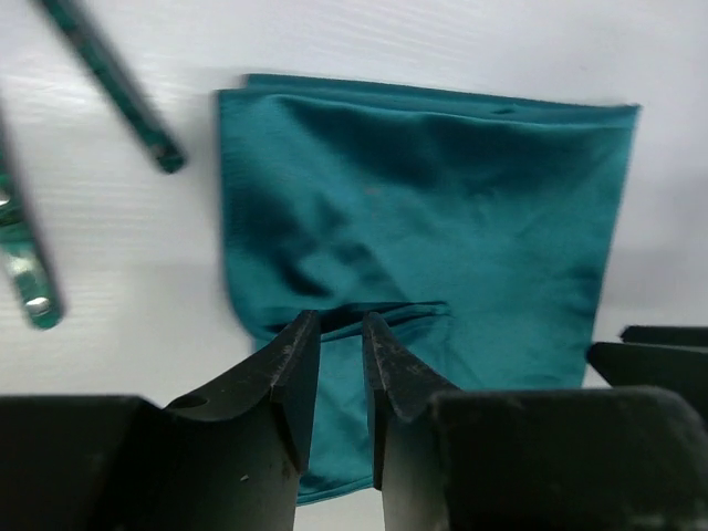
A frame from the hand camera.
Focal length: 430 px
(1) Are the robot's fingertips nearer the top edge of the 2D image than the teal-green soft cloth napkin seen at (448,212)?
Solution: no
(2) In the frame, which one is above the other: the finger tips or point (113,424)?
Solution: the finger tips
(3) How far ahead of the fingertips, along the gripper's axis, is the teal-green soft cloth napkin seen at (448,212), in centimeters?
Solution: 9.8 centimeters
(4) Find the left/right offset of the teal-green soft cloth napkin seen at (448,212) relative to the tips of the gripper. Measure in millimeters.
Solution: 58 millimeters right
